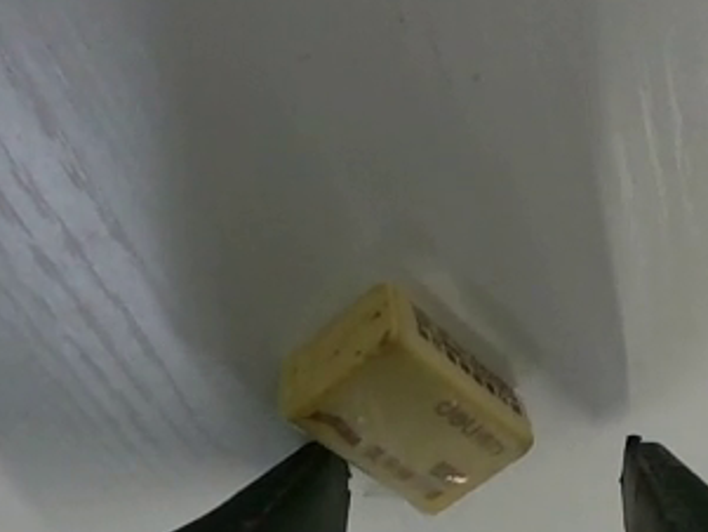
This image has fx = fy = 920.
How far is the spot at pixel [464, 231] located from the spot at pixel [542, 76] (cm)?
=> 2.4 cm
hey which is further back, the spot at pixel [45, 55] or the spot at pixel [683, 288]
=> the spot at pixel [683, 288]
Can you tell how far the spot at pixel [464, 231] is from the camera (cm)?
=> 12.9 cm
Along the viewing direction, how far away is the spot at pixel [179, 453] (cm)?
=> 14.7 cm
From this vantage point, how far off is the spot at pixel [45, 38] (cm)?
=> 11.1 cm
